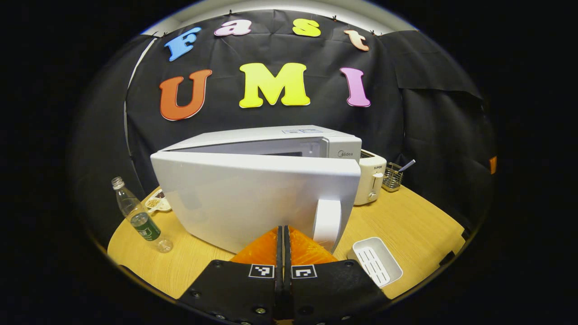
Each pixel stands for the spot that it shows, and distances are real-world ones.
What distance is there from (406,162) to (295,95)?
0.796 metres

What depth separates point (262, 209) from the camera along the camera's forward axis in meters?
0.142

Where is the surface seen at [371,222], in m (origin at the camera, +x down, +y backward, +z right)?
(0.171, -0.303, 0.220)

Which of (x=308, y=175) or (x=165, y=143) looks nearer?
(x=308, y=175)

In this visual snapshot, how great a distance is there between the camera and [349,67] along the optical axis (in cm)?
59.5

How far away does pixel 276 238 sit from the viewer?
115 mm

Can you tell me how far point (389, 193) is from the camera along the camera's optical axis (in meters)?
0.408

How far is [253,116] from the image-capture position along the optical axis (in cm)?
61.1

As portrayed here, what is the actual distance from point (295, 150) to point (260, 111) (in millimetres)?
471

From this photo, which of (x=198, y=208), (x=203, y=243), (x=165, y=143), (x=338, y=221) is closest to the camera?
(x=338, y=221)

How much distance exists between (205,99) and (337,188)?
0.689 m

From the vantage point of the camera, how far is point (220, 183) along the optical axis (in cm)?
13.9

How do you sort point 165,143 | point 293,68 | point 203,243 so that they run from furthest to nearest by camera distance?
point 293,68
point 165,143
point 203,243

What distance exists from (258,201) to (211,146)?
0.136 metres

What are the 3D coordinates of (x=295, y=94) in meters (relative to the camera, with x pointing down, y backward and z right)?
(-0.387, -0.623, 0.040)

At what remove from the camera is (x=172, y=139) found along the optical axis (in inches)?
20.27

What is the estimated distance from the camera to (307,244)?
101 mm

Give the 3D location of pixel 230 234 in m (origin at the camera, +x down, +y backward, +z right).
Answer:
(0.122, -0.184, -0.087)

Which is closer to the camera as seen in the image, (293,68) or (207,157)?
(207,157)

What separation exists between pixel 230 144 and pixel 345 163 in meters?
0.169

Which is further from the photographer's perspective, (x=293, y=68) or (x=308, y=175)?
(x=293, y=68)

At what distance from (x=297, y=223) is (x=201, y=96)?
2.297 ft

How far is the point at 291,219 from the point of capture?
140 millimetres
